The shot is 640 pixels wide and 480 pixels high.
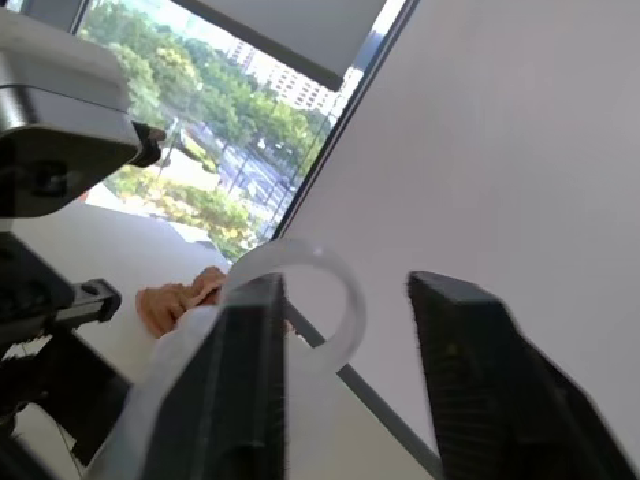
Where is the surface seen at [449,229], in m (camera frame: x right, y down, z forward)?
(0.179, -0.013, 0.775)

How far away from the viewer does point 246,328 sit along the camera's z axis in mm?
74

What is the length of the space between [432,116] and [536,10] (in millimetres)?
185

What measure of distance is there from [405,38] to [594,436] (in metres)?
0.87

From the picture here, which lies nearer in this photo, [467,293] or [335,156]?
[467,293]

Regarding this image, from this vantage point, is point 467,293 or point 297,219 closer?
point 467,293

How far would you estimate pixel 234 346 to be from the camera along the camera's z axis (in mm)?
71

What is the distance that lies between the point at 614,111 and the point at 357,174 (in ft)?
1.20

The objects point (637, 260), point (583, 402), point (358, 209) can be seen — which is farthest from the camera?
point (358, 209)

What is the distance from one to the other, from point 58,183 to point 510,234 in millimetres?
664

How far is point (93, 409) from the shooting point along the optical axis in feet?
0.51

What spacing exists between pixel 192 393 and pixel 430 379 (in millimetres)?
40

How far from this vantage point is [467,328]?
7.5 centimetres

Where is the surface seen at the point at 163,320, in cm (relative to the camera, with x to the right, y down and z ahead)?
(-15.3, 7.9, 51.6)

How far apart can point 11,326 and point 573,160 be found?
68.7 centimetres

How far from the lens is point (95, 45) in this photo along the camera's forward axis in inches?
5.25

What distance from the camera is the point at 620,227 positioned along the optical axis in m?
0.64

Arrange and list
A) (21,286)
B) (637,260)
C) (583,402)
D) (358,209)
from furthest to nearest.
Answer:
1. (358,209)
2. (637,260)
3. (21,286)
4. (583,402)

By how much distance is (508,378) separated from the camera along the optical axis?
6.9cm

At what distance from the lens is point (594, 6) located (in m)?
0.70

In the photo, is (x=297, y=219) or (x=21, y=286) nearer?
(x=21, y=286)

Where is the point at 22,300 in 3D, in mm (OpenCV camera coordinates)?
(-79, 16, 137)

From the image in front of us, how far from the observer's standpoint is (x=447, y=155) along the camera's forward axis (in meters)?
0.80
